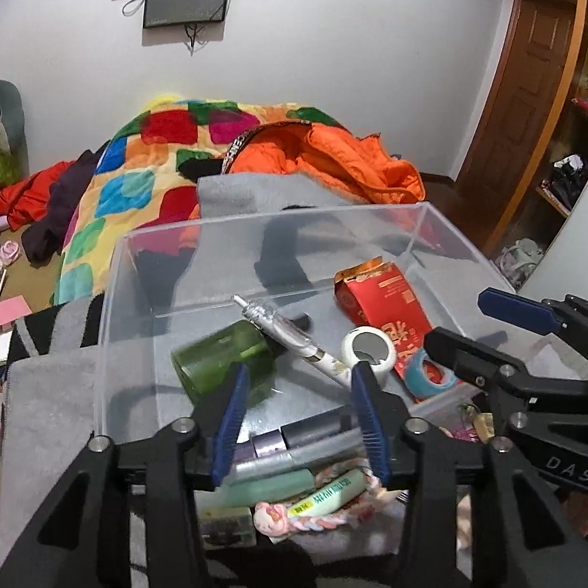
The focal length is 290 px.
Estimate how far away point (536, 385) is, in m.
0.082
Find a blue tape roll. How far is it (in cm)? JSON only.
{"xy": [416, 380], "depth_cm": 18.1}
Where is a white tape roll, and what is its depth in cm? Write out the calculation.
Pixel: (366, 344)
Opposite edges: (344, 336), (393, 366)
Size in the image = sqrt((393 - 344)**2 + (366 - 336)**2) = 57 px
Physical size ~ 3.8 cm
Distance = focal length * physical size / size in the image = 290 * 3.8 / 57 = 19.3 cm
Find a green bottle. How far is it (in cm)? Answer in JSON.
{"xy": [201, 365], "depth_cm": 14.6}
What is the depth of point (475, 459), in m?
0.061
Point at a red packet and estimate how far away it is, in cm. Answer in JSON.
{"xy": [374, 294], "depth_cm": 22.1}
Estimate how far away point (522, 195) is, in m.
1.007
